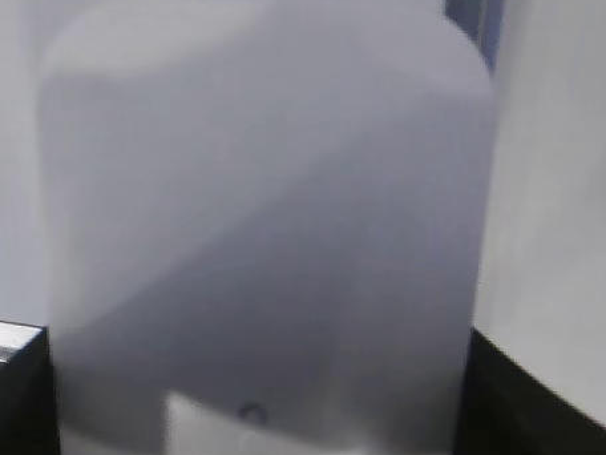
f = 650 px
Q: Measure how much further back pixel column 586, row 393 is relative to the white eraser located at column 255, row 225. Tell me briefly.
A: Roughly 6.3 inches farther from the camera.
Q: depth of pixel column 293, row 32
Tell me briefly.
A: 3.2 inches.
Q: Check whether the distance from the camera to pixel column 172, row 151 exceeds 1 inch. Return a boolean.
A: True
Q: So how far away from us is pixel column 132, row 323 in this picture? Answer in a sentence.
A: Pixel column 132, row 323 sits about 3.6 inches away.
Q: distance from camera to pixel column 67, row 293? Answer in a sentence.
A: I'd estimate 3.5 inches.
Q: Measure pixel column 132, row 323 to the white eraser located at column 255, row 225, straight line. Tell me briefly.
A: Just about 0.9 inches.
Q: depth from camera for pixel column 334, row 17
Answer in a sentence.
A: I'd say 3.2 inches.
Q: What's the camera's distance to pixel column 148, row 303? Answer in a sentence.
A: Pixel column 148, row 303 sits about 3.5 inches away.
